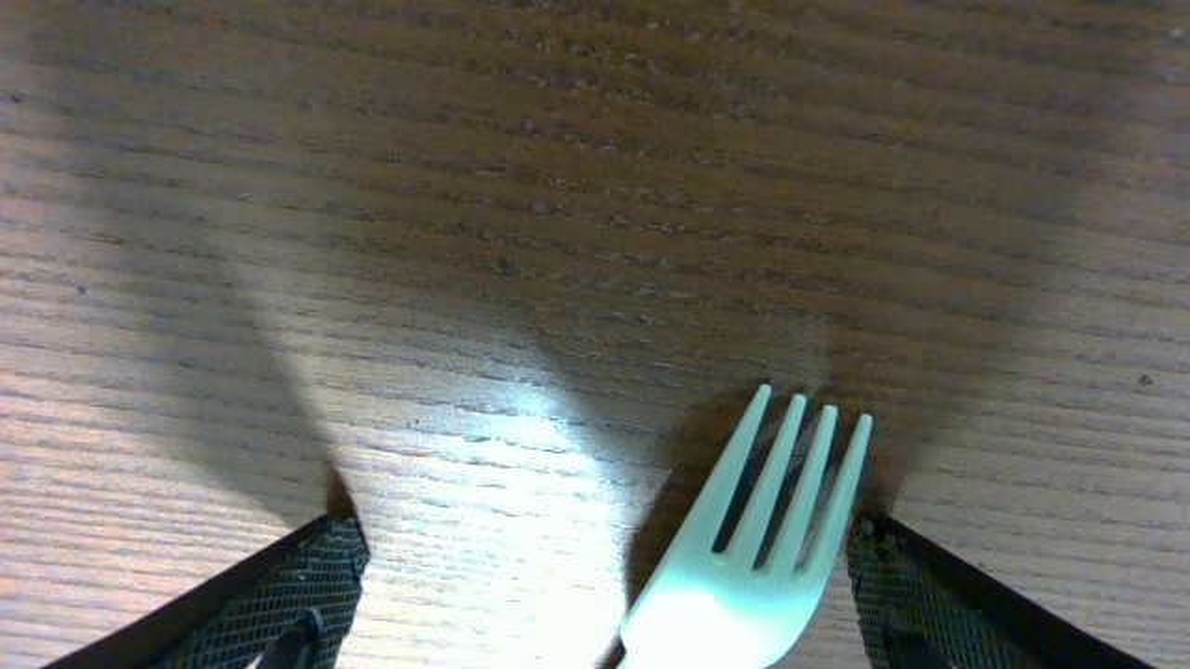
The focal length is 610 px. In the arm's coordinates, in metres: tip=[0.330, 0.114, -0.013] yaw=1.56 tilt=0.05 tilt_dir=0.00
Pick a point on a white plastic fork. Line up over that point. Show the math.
White plastic fork: at (720, 612)
Where the gripper would land: (594, 546)
Offset right in the picture ≈ 0.018 m
Offset up in the picture ≈ 0.000 m
Picture right, in the arm's axes = (cos(yaw), sin(yaw)) = (cos(1.56), sin(1.56)) = (0.011, 1.000)
Picture up, in the arm's axes = (-sin(yaw), cos(yaw)) = (-1.000, 0.011)
Move = offset right × picture right + offset up × picture up = 0.018 × (0.011, 1.000) + 0.000 × (-1.000, 0.011) = (0.000, 0.018) m
Target = tip + move = (0.330, 0.114) + (0.000, 0.018) = (0.330, 0.132) m
Distance to move = √(0.000² + 0.018²) = 0.018 m
Lined up before the move (within 0.02 m)? 0.018 < 0.02, so yes
